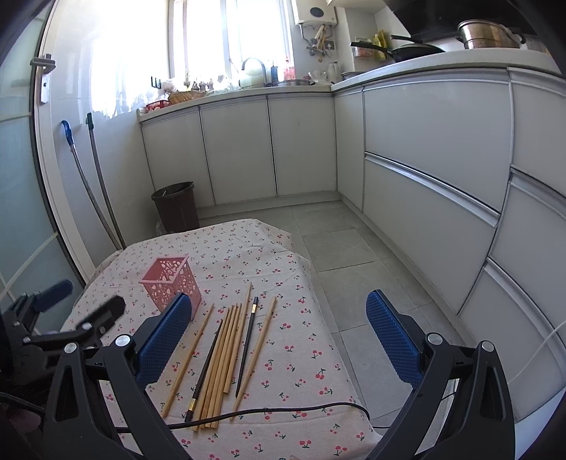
the spot at column 235, row 226 vs the spot at column 161, row 121 closest: the spot at column 235, row 226
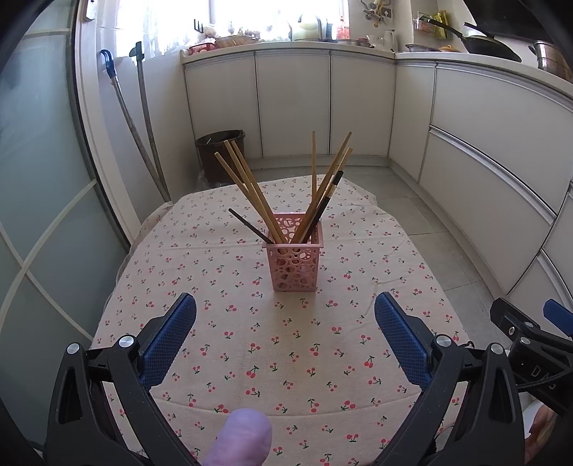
the spot at column 358, row 413 vs the spot at column 240, row 47 closest: the spot at column 358, row 413
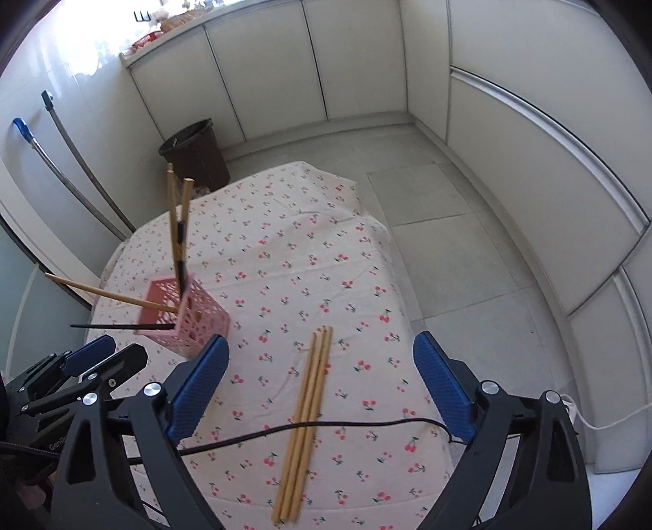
the spot at column 221, row 209 vs the spot at column 185, row 219 closest: the spot at column 185, row 219
